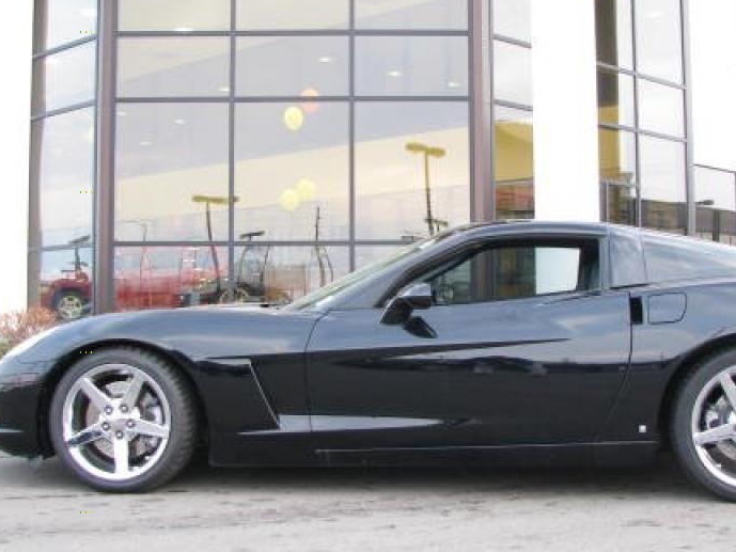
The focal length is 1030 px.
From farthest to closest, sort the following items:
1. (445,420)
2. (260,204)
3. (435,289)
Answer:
(260,204), (435,289), (445,420)

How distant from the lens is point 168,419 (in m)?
4.67

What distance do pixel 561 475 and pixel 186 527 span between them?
198 centimetres

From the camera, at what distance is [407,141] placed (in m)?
14.5

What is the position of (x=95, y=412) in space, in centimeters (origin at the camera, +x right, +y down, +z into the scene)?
(-125, 62, 481)

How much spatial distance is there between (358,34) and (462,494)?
10.8m

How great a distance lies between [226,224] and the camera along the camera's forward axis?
46.9 feet

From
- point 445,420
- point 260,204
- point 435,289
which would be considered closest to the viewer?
point 445,420

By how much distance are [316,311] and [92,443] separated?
1.19 metres

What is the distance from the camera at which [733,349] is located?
179 inches

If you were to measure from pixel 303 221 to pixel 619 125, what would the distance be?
586 centimetres

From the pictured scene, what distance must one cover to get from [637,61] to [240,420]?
14.3 m

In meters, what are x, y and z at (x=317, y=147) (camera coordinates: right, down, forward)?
(-0.70, -1.80, 14.45)

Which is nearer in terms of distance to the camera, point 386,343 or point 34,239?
point 386,343

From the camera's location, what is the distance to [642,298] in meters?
4.64

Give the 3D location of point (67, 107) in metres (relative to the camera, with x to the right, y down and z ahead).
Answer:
(-4.33, -2.44, 14.99)

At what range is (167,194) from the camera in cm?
1442

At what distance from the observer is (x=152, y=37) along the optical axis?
575 inches

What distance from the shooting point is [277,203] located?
47.1ft

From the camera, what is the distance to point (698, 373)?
4.52 metres

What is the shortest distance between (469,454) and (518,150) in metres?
10.6

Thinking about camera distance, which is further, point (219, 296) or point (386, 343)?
point (219, 296)

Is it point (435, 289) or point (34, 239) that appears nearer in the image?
point (435, 289)
